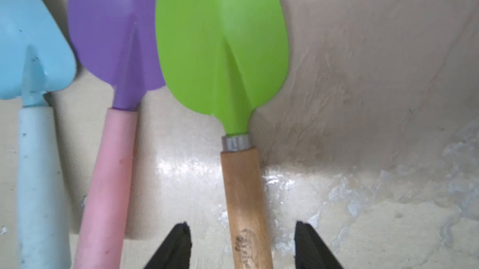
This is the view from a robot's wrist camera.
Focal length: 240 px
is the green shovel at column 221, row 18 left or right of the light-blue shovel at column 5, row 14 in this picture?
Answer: right
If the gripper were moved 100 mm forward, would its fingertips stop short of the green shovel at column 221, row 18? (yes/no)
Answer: no
